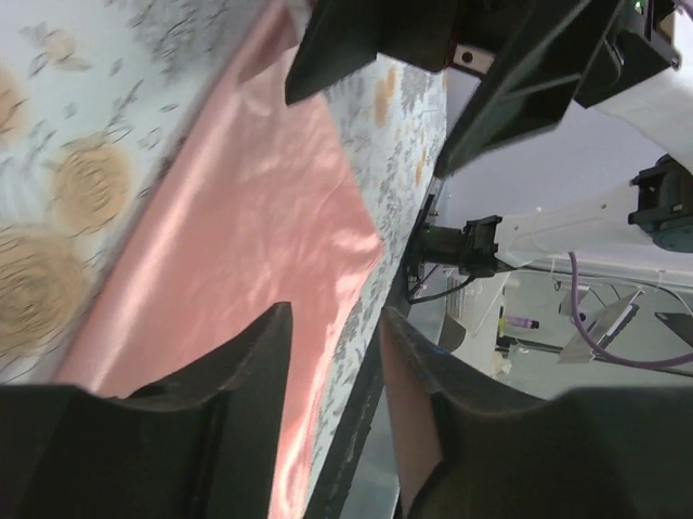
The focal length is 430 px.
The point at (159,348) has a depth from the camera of 0.184 m.
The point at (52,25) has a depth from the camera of 0.126 m.
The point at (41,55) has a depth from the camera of 0.125 m.
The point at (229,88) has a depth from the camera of 0.204 m.
